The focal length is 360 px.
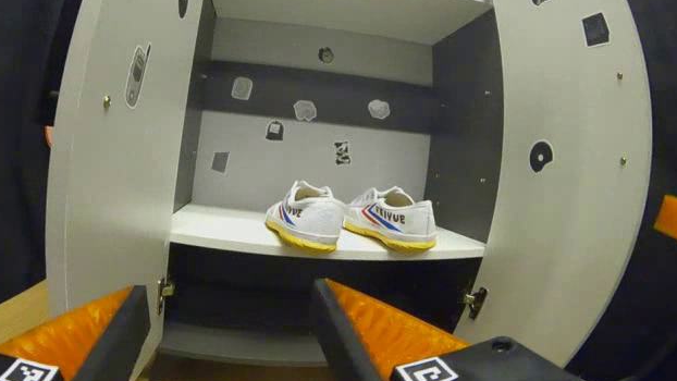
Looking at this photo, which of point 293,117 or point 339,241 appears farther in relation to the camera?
point 293,117

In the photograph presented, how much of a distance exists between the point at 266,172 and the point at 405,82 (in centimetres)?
42.4

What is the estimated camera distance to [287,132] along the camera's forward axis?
775mm

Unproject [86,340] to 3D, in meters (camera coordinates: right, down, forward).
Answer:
(-0.078, 0.065, 0.087)

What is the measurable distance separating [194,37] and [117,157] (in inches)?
10.57

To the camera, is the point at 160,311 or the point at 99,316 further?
the point at 160,311

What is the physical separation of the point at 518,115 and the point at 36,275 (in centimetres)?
124.9

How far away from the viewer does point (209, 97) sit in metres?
0.723

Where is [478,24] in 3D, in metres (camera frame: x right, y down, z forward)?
(0.307, -0.342, 0.587)

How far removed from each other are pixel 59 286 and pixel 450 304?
0.601 metres

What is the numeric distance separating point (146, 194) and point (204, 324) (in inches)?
13.91

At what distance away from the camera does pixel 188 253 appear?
722 mm

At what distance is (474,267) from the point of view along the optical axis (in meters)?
0.557

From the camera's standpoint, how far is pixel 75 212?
0.561ft

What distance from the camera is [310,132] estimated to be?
0.786 meters

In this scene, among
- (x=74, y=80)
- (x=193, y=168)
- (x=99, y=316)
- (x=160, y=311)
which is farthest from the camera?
(x=193, y=168)

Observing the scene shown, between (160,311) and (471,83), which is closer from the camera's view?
(160,311)

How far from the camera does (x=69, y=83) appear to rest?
5.80 inches

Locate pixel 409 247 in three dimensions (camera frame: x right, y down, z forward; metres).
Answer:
(0.105, 0.094, 0.491)

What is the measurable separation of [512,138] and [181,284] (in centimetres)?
70.6

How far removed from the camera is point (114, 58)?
182mm

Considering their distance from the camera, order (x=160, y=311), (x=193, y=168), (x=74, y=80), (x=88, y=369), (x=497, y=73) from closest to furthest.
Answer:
(x=88, y=369) < (x=74, y=80) < (x=160, y=311) < (x=497, y=73) < (x=193, y=168)

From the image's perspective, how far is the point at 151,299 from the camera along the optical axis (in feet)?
1.246
